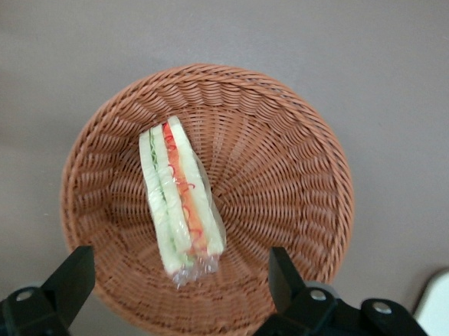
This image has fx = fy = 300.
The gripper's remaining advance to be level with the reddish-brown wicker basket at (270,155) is 16.8 cm.
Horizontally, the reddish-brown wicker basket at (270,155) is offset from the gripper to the right.
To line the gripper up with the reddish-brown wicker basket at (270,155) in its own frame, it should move 8.4 cm right and 2.5 cm up.
